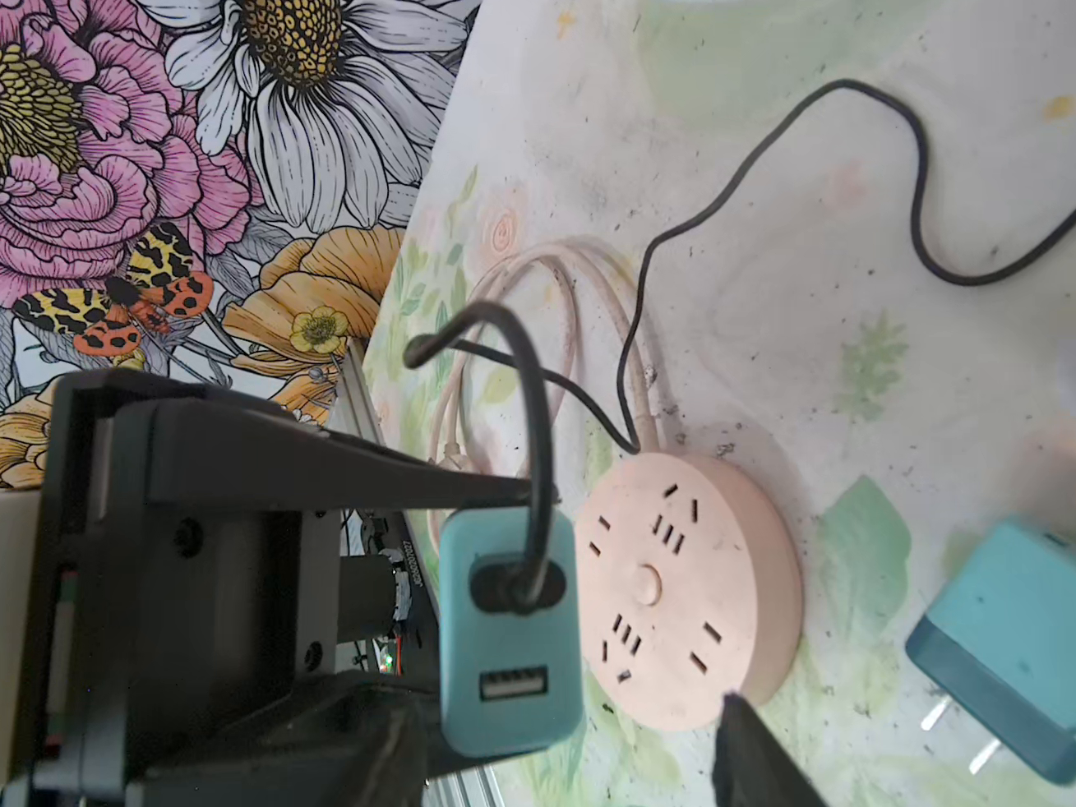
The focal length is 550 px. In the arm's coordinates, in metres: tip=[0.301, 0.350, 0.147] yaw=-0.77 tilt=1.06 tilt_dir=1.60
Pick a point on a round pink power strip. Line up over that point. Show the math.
Round pink power strip: pixel (682, 589)
Where the gripper would land: (902, 632)
Gap right in the picture ~ -0.065 m
Gap up in the picture ~ 0.008 m
Picture right, in the arm's axes = (cos(yaw), sin(yaw)) = (cos(-0.77), sin(-0.77)) = (0.718, -0.696)
Picture up, in the arm's axes = (-sin(yaw), cos(yaw)) = (0.696, 0.718)
Move = gap right * picture right + gap up * picture up = -0.065 * (0.718, -0.696) + 0.008 * (0.696, 0.718) = (-0.041, 0.051) m
Goal = tip + move = (0.301, 0.350) + (-0.041, 0.051) = (0.260, 0.401) m
Length of the move = sqrt((-0.041)**2 + 0.051**2) = 0.065 m
Lined up already (within 0.02 m)? 0.065 >= 0.02, so no
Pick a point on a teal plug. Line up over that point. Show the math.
Teal plug: pixel (506, 634)
Where the gripper would land: (902, 632)
Gap right in the picture ~ -0.013 m
Gap up in the picture ~ 0.012 m
Picture right, in the arm's axes = (cos(yaw), sin(yaw)) = (cos(-0.77), sin(-0.77)) = (0.718, -0.696)
Picture up, in the arm's axes = (-sin(yaw), cos(yaw)) = (0.696, 0.718)
Move = gap right * picture right + gap up * picture up = -0.013 * (0.718, -0.696) + 0.012 * (0.696, 0.718) = (-0.001, 0.018) m
Goal = tip + move = (0.301, 0.350) + (-0.001, 0.018) = (0.300, 0.368) m
Length of the move = sqrt((-0.001)**2 + 0.018**2) = 0.018 m
Lined up already (within 0.02 m)? 0.018 < 0.02, so yes
